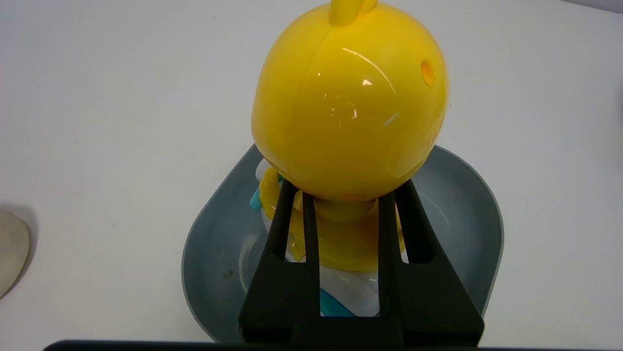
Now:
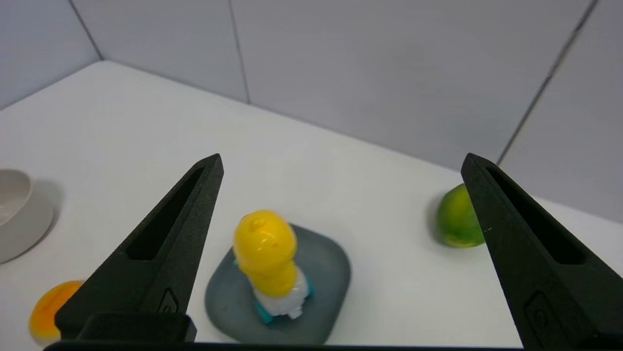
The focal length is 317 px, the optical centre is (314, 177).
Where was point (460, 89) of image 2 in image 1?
out of view
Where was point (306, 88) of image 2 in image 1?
out of view
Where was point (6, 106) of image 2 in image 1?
out of view
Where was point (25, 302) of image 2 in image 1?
out of view
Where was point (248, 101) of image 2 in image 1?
out of view
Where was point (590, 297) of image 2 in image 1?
on the gripper
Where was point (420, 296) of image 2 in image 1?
out of view
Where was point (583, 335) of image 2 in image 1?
on the gripper
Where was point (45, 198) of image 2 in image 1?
out of view
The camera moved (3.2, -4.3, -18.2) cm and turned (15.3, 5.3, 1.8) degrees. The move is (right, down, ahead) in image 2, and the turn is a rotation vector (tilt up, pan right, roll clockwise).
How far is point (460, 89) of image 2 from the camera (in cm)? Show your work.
Same point in image 1: out of view, so can't triangulate
Depth by eye ~ 36.7 cm
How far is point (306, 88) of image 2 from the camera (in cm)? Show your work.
Same point in image 1: out of view, so can't triangulate
Depth by eye ~ 48.0 cm
